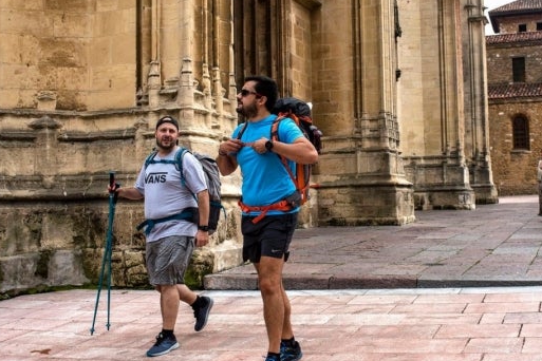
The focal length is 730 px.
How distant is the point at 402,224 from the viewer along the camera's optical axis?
14702 millimetres

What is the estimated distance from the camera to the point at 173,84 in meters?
8.42

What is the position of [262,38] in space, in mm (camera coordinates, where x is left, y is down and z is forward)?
(171, -2902, 14787)

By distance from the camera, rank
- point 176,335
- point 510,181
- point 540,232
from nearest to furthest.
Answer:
1. point 176,335
2. point 540,232
3. point 510,181

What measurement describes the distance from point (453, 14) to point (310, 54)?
34.9 ft

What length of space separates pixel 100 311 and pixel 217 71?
3513 mm

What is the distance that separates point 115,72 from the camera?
870 centimetres

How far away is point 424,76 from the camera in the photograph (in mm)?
24203

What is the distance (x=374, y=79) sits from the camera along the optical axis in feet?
49.5

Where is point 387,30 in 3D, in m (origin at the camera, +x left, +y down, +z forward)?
(-2.49, -3.23, 15.40)

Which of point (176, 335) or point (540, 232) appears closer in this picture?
point (176, 335)

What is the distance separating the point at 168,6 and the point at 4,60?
1.93 metres

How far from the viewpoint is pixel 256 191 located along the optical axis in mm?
4272

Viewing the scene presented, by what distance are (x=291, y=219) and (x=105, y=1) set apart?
5522mm

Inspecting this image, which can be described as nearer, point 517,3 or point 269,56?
point 269,56

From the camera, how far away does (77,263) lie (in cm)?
812

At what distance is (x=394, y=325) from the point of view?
17.5 feet

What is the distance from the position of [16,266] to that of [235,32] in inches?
328

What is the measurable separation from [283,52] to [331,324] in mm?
9635

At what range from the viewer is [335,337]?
5.09 m

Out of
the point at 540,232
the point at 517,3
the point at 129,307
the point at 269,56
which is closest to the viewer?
the point at 129,307

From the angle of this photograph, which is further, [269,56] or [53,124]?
[269,56]

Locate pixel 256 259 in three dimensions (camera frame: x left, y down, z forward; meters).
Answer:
(0.09, 0.46, 4.27)
